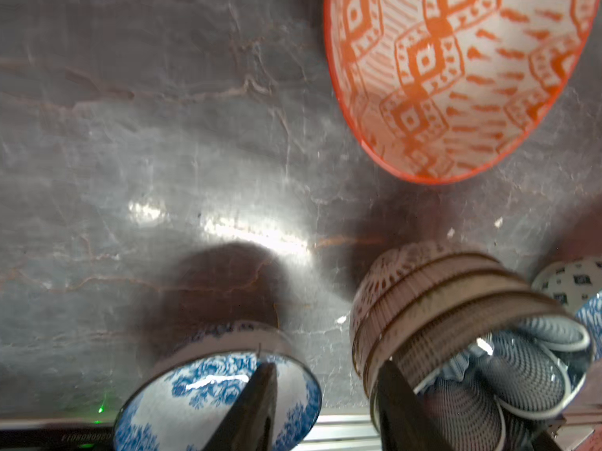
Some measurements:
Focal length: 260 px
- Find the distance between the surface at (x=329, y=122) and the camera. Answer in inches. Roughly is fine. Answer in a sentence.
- The surface at (x=329, y=122) sits about 6 inches away.
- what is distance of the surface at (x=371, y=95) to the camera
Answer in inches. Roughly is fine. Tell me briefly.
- Maybe 5 inches.
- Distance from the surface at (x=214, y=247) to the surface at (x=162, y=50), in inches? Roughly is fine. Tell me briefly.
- Approximately 4 inches.
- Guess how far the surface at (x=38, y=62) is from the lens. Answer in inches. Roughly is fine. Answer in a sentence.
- The camera is 5 inches from the surface at (x=38, y=62).
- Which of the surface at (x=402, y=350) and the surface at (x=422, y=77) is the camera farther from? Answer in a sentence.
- It would be the surface at (x=422, y=77).
